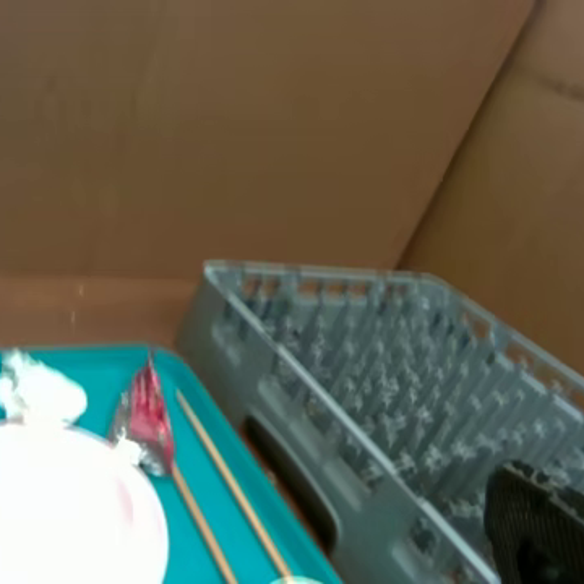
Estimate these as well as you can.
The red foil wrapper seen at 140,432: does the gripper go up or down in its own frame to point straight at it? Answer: down
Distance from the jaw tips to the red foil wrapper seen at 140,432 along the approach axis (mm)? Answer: 275
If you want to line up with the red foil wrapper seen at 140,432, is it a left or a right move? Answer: left
